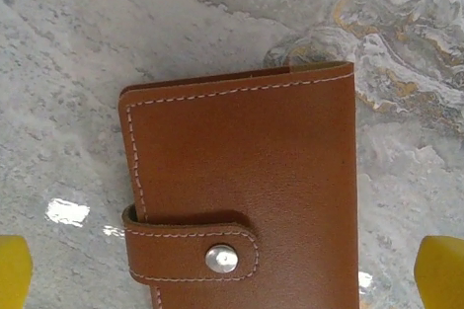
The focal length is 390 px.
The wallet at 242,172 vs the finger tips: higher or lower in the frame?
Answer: higher
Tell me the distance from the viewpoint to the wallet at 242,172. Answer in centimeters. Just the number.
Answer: 11.7
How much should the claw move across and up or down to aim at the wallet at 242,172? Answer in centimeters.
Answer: right 0.6, then up 0.5
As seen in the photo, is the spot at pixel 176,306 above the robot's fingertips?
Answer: no
